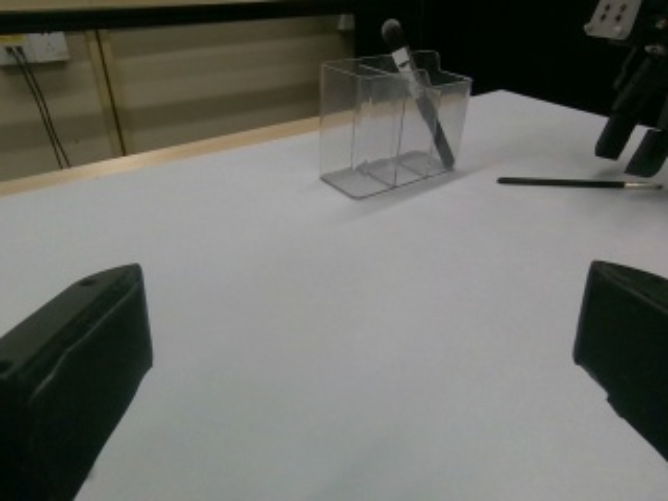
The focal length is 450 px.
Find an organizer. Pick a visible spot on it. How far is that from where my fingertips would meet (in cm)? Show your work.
Where the fingertips would meet: at (359, 276), depth ~ 11.2 cm
Organizer: at (393, 111), depth ~ 35.3 cm
Ahead = object depth - fingertip depth = 35.3 - 11.2 = 24.1 cm
Right of the fingertips ~ 5.0 cm
Down from the fingertips ~ -11.5 cm
Total distance = sqrt(ahead**2 + right**2 + down**2) = sqrt(24.1**2 + 5.0**2 + (-11.5)**2) = 27.2 cm
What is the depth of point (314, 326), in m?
0.25
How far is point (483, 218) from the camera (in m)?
0.36
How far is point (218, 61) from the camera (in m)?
1.51
